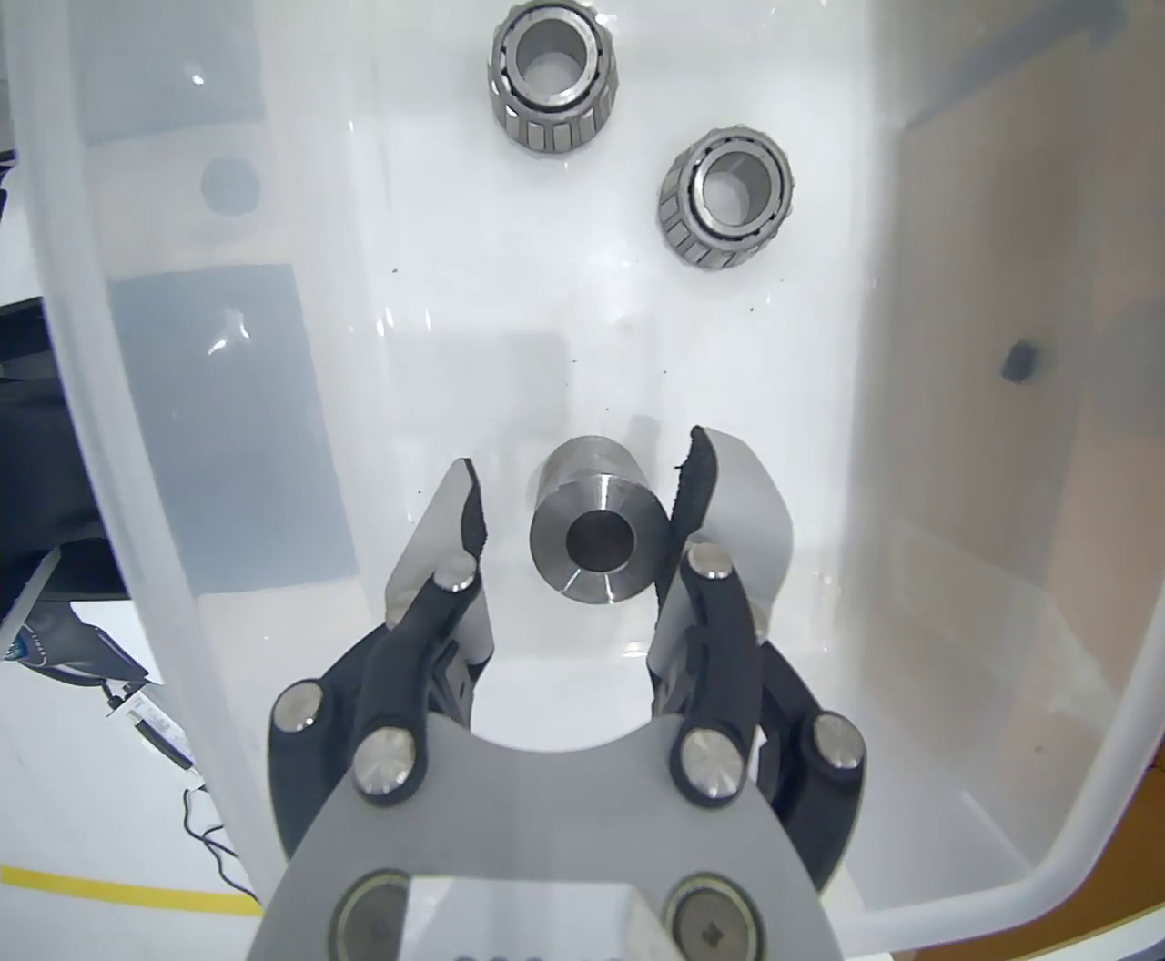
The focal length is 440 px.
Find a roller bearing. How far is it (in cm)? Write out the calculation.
Location: (543, 121)
Edges: (489, 76), (617, 76)
Apparent size = 617 − 489 = 128 px
Actual size ≈ 3.6 cm
Distance from the camera = focal length × actual size / apparent size = 440 × 3.6 / 128 = 12.4 cm
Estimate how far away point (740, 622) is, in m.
0.077
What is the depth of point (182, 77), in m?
0.129
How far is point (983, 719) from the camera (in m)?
0.114
